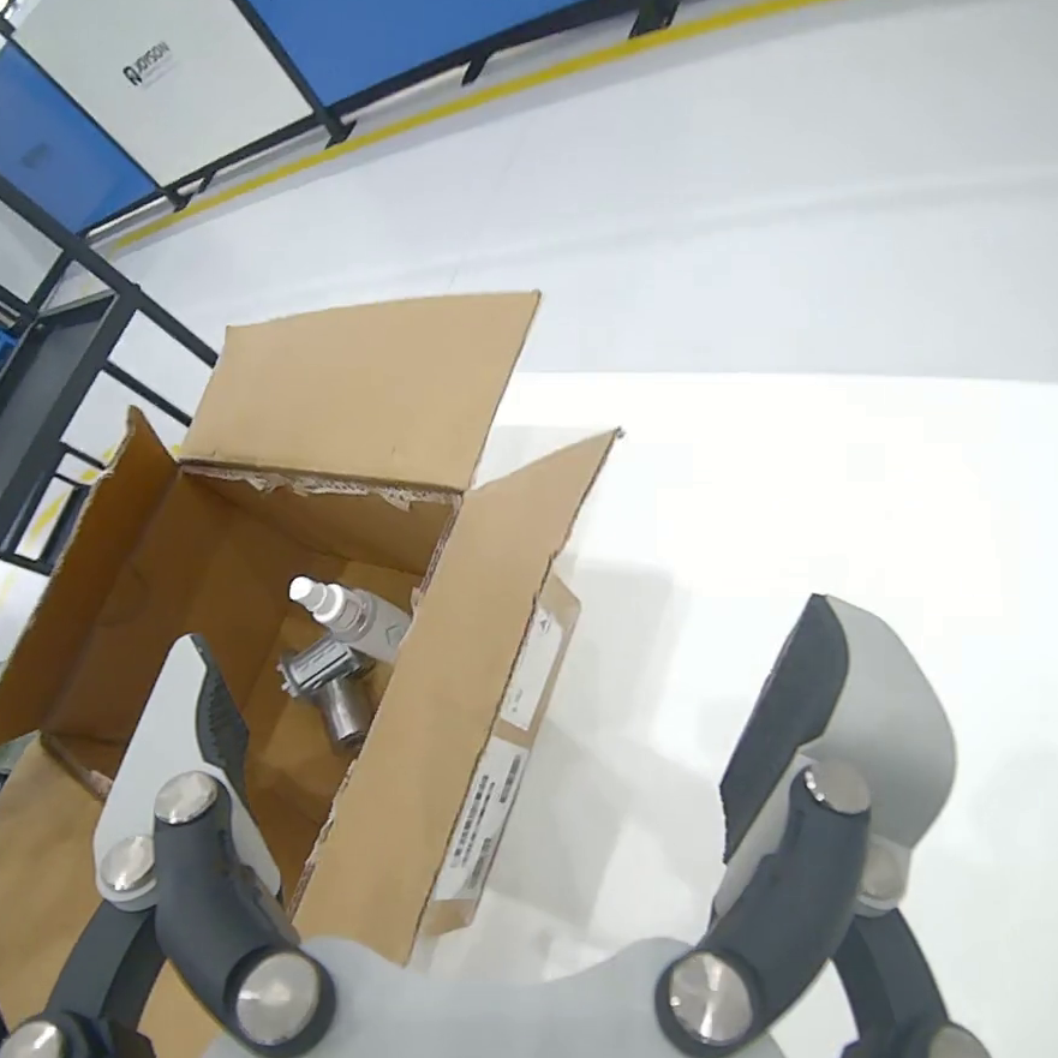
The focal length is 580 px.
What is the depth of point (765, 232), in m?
1.272
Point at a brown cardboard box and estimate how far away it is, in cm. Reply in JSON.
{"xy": [333, 443], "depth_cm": 35.8}
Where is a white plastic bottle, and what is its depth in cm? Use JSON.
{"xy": [360, 619], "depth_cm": 38.2}
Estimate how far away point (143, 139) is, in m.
2.845
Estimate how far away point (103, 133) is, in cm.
278.0
